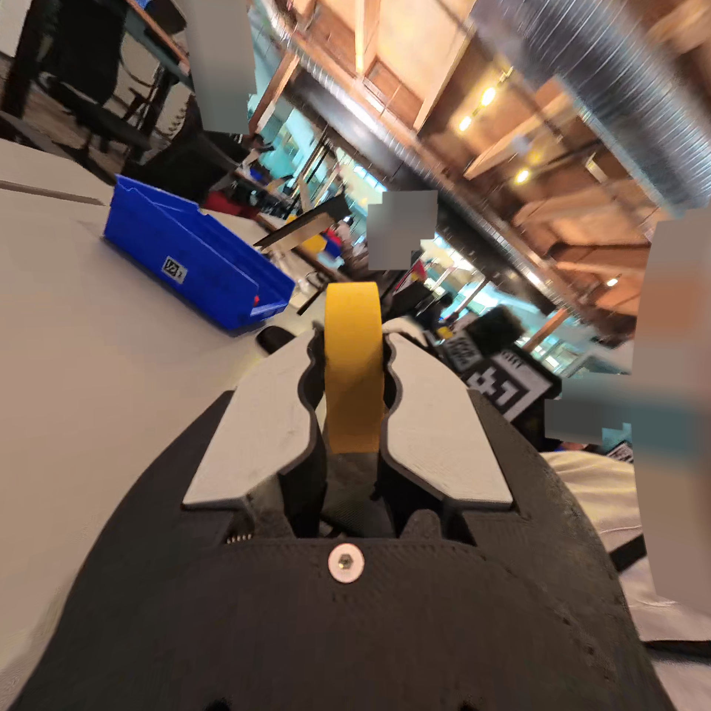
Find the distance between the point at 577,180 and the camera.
Roughly 4116 mm.

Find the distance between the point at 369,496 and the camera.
Roughly 612 mm.

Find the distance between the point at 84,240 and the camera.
Roughly 459 mm.

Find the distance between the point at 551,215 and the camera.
Roughly 4484 mm.

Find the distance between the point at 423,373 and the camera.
Roughly 101 mm.

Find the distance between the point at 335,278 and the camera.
Roughly 1826 mm.

